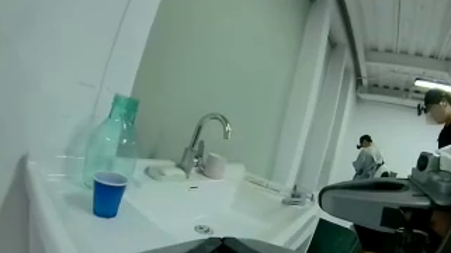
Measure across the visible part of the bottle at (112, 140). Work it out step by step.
Actual span ≈ 11.4 cm
Opposite edges: (89, 140), (136, 141)
Span in the image = √((136 - 89)² + (141 - 140)²) = 47 px
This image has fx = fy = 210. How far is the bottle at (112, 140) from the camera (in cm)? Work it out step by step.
Depth = focal length · actual span / span in the image = 210 · 11.4 / 47 = 50.9 cm
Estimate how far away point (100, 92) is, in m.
0.54
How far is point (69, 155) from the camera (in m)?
0.50
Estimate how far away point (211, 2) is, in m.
0.98
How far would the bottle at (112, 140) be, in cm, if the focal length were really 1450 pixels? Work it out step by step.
Depth = focal length · actual span / span in the image = 1450 · 11.4 / 47 = 351.7 cm
